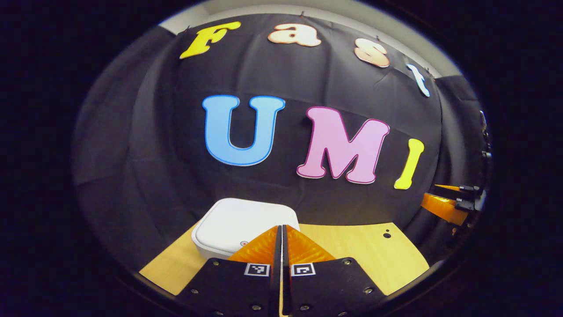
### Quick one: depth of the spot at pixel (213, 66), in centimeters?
43.0 cm.

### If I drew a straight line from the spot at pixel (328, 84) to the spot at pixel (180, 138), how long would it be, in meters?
0.706 m.

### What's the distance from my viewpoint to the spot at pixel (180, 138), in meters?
0.546 m.

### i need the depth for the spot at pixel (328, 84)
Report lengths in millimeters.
444 mm.

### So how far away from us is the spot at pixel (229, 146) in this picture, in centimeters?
53.8 cm.

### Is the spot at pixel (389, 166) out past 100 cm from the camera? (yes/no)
No.

